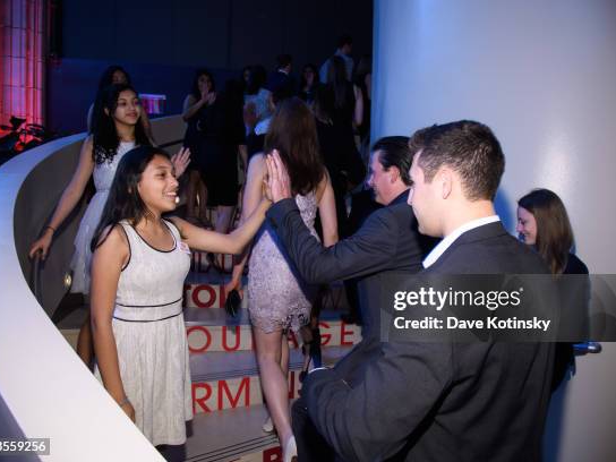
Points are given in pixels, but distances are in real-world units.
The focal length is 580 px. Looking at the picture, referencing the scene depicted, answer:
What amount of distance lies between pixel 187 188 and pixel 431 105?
3.55m

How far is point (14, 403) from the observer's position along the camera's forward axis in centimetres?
112

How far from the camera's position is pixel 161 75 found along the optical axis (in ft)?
38.2

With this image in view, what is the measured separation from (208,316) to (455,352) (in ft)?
10.1

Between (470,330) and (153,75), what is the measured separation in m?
11.5

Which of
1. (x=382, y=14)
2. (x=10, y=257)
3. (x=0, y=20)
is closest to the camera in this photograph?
(x=10, y=257)

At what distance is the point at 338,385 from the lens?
132 centimetres

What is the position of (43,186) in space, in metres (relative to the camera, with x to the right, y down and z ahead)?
(-1.65, -0.28, 3.68)

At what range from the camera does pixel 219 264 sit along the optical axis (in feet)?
15.7

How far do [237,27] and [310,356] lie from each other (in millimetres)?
10058

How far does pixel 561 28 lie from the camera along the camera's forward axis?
7.66ft

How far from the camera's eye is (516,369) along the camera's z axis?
1222mm

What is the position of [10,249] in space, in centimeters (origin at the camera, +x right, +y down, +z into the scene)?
(-104, 7, 206)

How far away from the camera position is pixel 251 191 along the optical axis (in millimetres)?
2962

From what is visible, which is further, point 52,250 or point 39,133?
point 39,133

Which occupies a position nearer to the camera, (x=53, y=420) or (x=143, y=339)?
(x=53, y=420)

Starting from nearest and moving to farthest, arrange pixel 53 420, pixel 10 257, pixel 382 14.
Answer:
pixel 53 420 < pixel 10 257 < pixel 382 14

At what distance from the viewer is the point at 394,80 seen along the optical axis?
284cm

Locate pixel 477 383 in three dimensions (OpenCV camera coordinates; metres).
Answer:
(0.35, 0.31, 1.19)

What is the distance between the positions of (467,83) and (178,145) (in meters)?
6.20

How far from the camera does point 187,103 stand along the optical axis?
6497mm

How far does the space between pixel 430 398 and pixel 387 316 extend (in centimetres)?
28

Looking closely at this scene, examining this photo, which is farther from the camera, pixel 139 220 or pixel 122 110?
pixel 122 110
